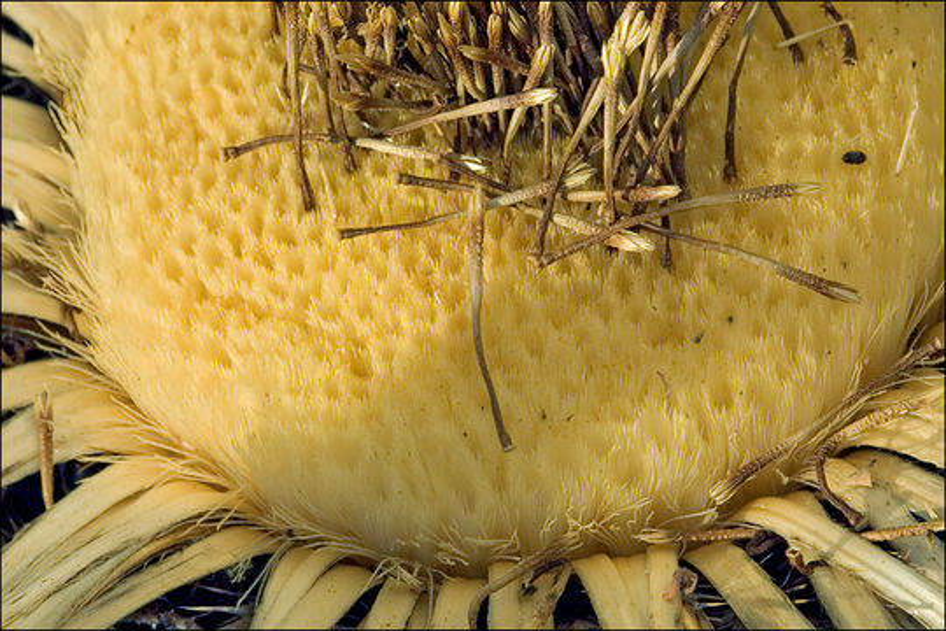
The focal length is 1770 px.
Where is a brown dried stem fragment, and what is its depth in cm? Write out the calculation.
Pixel: (477, 311)
Opposite edges: (477, 188), (505, 447)
Apparent size = sqrt((505 - 477)**2 + (447 - 188)**2) = 261 px
Physical size ~ 1.9 cm
Depth = focal length * physical size / apparent size = 1770 * 1.9 / 261 = 12.9 cm
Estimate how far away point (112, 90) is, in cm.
15.1
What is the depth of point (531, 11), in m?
0.14
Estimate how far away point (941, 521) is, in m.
0.12
